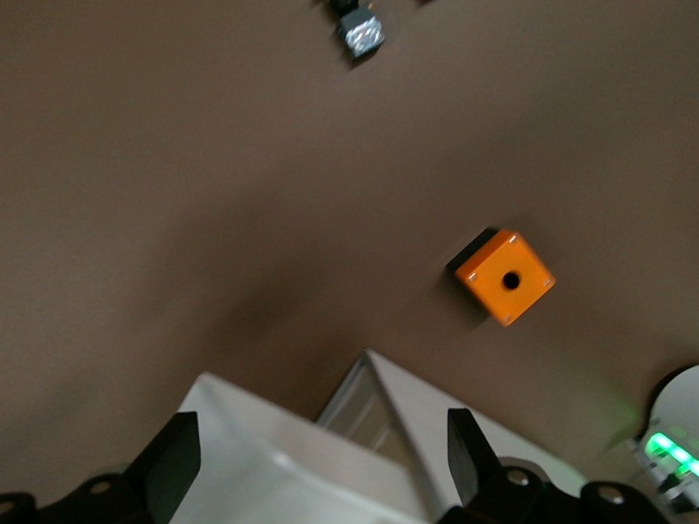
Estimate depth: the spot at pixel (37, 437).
48.7 centimetres
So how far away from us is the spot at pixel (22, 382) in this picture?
47.2 centimetres
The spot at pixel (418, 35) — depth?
44.9 centimetres
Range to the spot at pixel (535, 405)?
56.9 centimetres
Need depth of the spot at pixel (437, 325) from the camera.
52.4 centimetres
